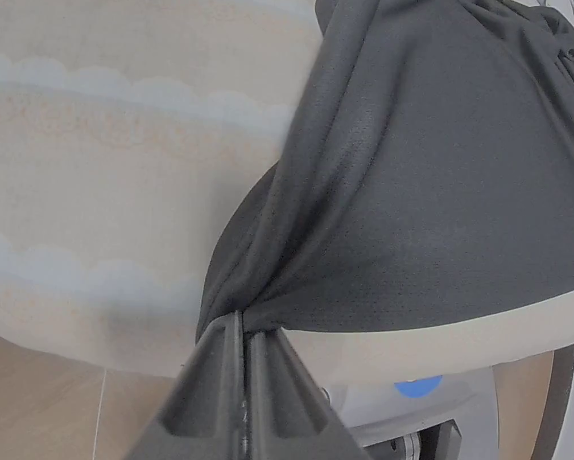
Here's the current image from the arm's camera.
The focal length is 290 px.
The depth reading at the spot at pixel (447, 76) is 16.5 cm.
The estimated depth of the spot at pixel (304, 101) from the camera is 11.6 cm.
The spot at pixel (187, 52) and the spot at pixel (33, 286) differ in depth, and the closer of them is the spot at pixel (33, 286).
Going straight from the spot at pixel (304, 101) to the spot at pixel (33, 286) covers 13.0 cm.
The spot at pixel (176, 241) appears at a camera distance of 10.3 cm.
